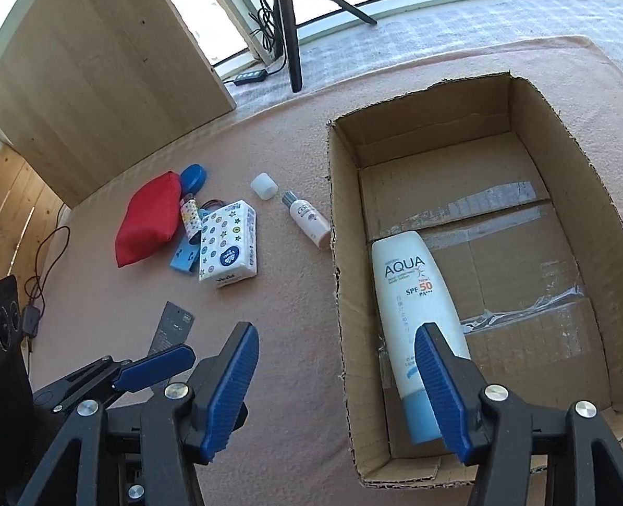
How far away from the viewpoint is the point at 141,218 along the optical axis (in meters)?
0.351

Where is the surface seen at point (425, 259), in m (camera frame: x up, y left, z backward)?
(-0.004, -0.073, -0.199)

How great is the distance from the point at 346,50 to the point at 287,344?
41.3cm

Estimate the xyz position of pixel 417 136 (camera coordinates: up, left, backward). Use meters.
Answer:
(0.099, -0.089, -0.252)

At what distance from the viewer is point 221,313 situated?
0.953 feet

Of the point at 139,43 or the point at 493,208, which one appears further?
the point at 139,43

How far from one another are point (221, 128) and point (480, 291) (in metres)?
0.411

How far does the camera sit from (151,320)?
13.07 inches

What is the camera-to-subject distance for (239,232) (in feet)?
0.943

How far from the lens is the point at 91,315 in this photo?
15.89 inches

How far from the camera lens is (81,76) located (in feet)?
1.265

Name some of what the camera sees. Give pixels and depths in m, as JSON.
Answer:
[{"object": "cardboard box", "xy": [610, 249], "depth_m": 0.128}, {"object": "sunscreen tube", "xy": [412, 301], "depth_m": 0.186}]

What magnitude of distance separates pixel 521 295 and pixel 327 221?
171mm

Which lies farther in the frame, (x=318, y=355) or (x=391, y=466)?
(x=318, y=355)

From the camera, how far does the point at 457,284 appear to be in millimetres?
206

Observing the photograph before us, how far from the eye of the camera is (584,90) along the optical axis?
0.712 feet

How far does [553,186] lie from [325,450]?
256 mm
